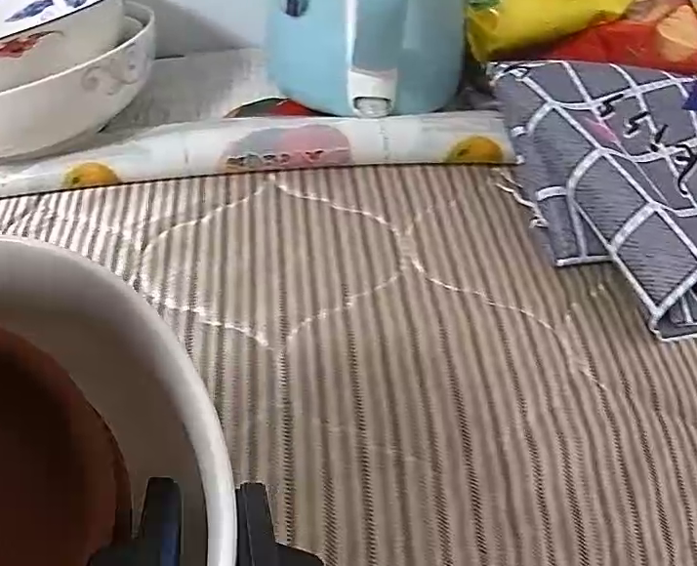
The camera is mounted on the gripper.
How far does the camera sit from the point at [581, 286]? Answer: About 330 millimeters.
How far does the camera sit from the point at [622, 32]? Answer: About 399 millimeters.
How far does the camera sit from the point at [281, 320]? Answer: About 299 millimeters.
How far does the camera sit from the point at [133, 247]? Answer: About 329 millimeters.
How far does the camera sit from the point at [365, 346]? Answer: About 292 millimeters.
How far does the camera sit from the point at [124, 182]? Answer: About 357 millimeters.
